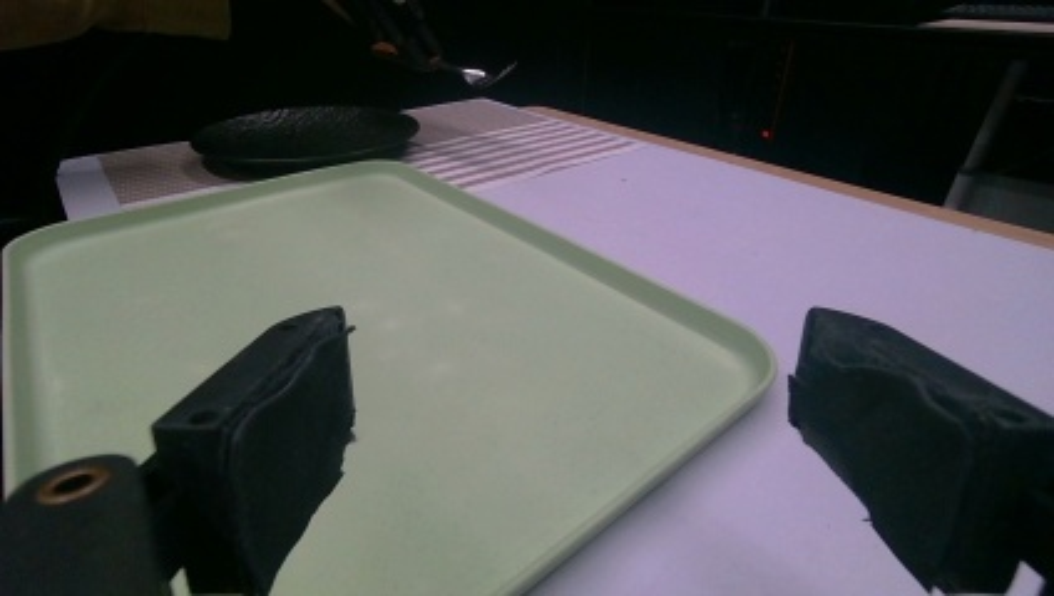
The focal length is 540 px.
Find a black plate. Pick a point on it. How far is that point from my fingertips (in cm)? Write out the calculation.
Where the fingertips would meet: at (568, 329), depth ~ 11.2 cm
Black plate: at (287, 140), depth ~ 53.8 cm
Forward = object depth - fingertip depth = 53.8 - 11.2 = 42.6 cm
Right of the fingertips ~ -24.8 cm
Down from the fingertips ~ -16.4 cm
Total distance = sqrt(forward**2 + right**2 + down**2) = sqrt(42.6**2 + (-24.8)**2 + (-16.4)**2) = 51.9 cm
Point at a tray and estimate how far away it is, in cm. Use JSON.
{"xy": [550, 378], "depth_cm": 23.8}
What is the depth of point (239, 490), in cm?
6.1
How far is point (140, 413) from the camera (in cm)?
21.6
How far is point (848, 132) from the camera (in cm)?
145.1
